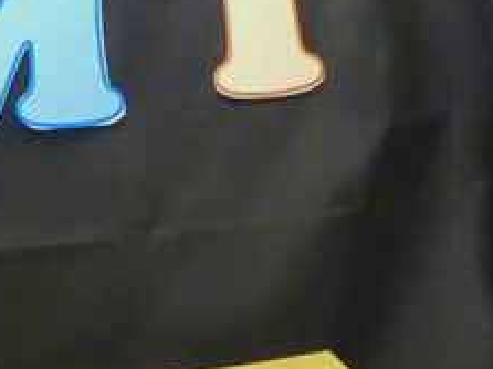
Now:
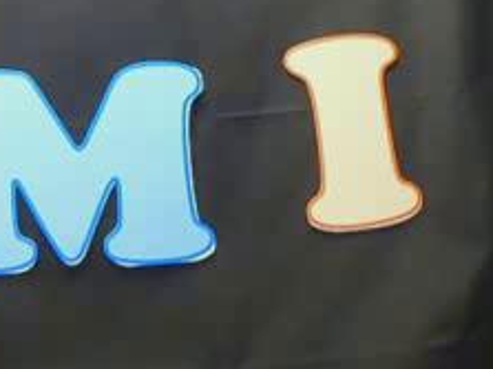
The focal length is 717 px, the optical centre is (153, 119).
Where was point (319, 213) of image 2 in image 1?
[226, 80]
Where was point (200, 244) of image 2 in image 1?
[110, 108]
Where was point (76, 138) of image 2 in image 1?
out of view
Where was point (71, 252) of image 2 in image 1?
out of view
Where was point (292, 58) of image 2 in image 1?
out of view
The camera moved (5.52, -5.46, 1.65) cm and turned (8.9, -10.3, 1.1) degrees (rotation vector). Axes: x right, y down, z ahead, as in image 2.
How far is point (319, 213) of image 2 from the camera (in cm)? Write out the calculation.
Match in image 1: (226, 80)
Lens distortion: too large to triangulate
Depth by eye ≈ 96.6 cm
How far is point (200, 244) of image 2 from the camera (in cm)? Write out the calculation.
Match in image 1: (110, 108)
Lens distortion: too large to triangulate
Depth by eye ≈ 96.6 cm
